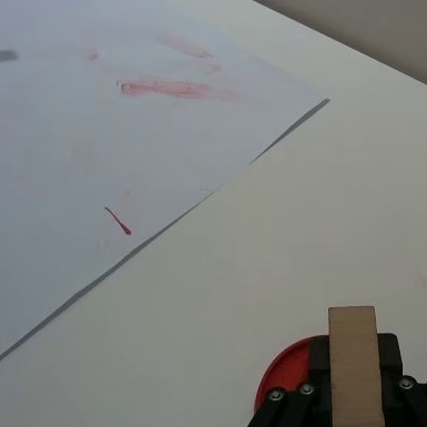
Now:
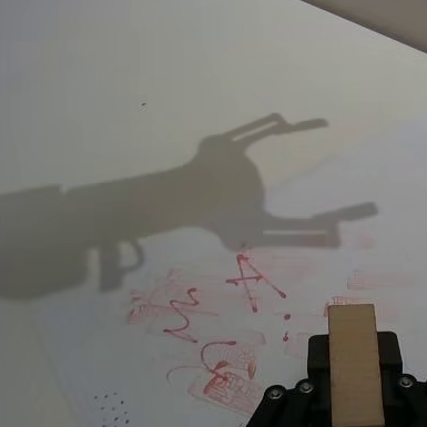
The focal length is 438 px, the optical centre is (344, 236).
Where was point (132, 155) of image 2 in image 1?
out of view
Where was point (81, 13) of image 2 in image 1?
out of view
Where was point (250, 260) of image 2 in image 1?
out of view
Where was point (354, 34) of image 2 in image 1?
out of view
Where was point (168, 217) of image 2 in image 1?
out of view
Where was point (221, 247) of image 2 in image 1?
out of view
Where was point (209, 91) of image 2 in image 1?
out of view
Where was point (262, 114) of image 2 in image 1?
out of view
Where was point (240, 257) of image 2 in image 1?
out of view
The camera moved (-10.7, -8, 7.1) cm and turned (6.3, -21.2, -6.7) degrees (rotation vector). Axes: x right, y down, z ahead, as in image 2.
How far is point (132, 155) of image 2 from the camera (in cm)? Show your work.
In image 1: out of view, so can't triangulate
Depth ≈ 28.8 cm
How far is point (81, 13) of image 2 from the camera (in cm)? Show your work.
In image 1: out of view, so can't triangulate
Depth ≈ 41.6 cm
